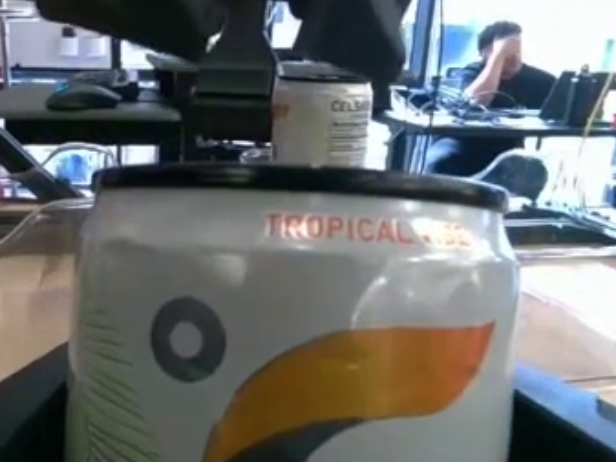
Question: Of point x=607, y=282 and point x=479, y=313, which has the smaller depth?
Answer: point x=479, y=313

Question: I'd like the distance from the camera to point x=381, y=79. A rough figure will do.
Answer: 20 centimetres

Question: As seen in the photo, which lies farther from the camera: point x=24, y=254 or point x=33, y=450?
Answer: point x=24, y=254

Question: What's the range from the camera to point x=13, y=409? A rough figure will do.
Answer: 7 centimetres

Question: How far away from the viewer does point x=83, y=448 sit? A rough figure will do.
Answer: 7 centimetres

